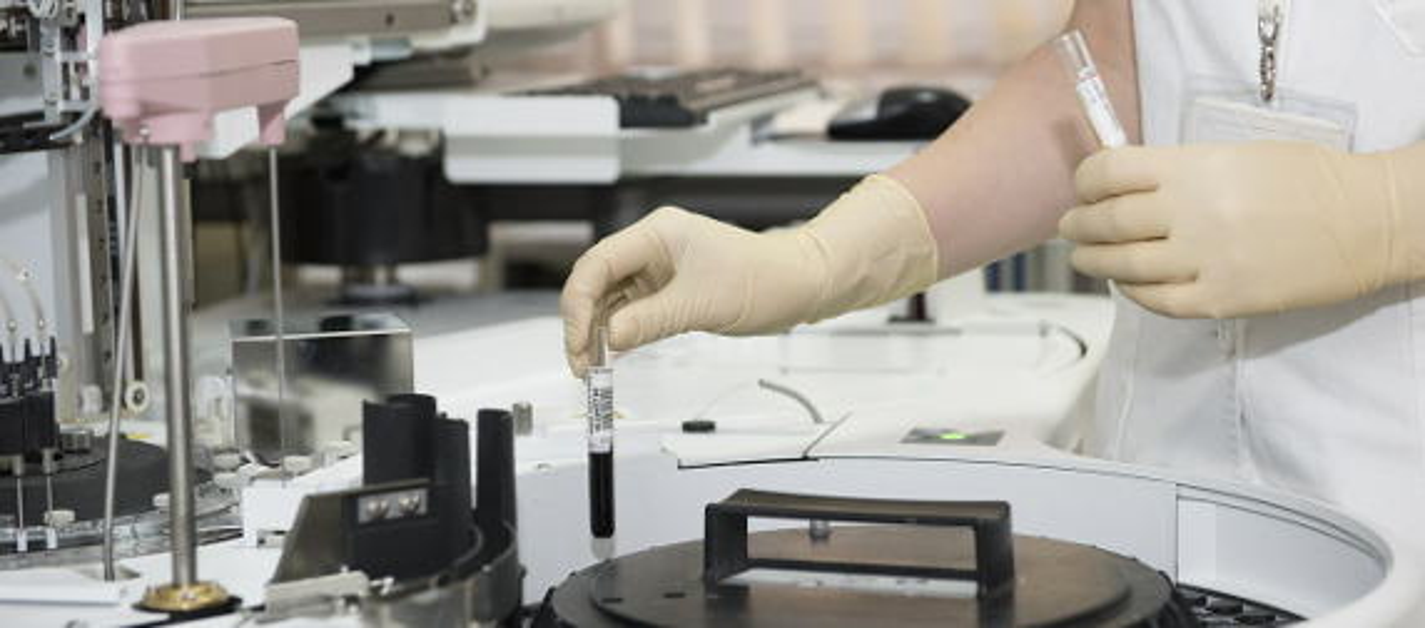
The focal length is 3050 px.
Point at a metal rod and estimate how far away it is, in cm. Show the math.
Pixel: (175, 362)
Edge pixels: (170, 148), (185, 586)
Size in pixels = sqrt((185 - 170)^2 + (586 - 148)^2) = 438 px
Real size: about 17.4 cm
Distance from the camera = focal length * real size / size in pixels = 3050 * 17.4 / 438 = 121.2 cm
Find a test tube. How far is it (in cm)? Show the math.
Pixel: (599, 437)
Edge pixels: (599, 327), (601, 537)
Size in pixels = sqrt((601 - 599)^2 + (537 - 327)^2) = 210 px
Real size: about 9.8 cm
Distance from the camera = focal length * real size / size in pixels = 3050 * 9.8 / 210 = 142.3 cm
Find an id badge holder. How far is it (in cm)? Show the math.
Pixel: (1259, 118)
Edge pixels: (1184, 110), (1353, 123)
Size in pixels = sqrt((1353 - 1184)^2 + (123 - 110)^2) = 169 px
Real size: about 9.1 cm
Distance from the camera = focal length * real size / size in pixels = 3050 * 9.1 / 169 = 164.2 cm
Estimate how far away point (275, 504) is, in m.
1.428
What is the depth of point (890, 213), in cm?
171.5
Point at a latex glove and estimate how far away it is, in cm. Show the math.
Pixel: (746, 270)
Edge pixels: (561, 305), (930, 240)
Size in pixels = sqrt((930 - 561)^2 + (305 - 240)^2) = 375 px
Real size: about 20.2 cm
Distance from the camera = focal length * real size / size in pixels = 3050 * 20.2 / 375 = 164.3 cm
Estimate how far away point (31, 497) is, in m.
1.497
